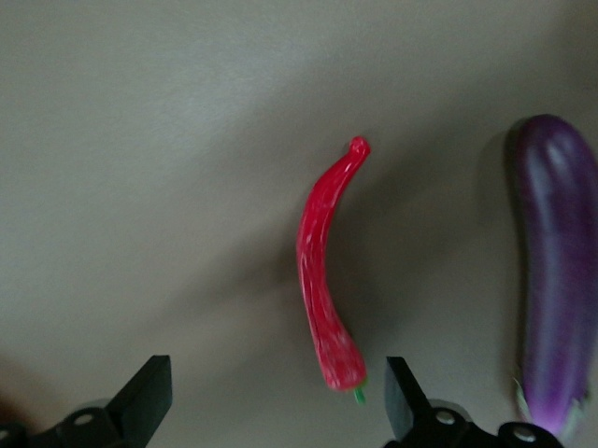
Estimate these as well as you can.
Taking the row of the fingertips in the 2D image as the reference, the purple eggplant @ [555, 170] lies above it.
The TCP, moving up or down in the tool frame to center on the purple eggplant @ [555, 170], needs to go 90 mm up.
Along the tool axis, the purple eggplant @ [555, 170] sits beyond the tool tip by 32 mm.
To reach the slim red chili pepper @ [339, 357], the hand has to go right.
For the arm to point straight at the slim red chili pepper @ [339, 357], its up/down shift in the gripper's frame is 24 mm down.
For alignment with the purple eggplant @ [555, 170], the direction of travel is right.
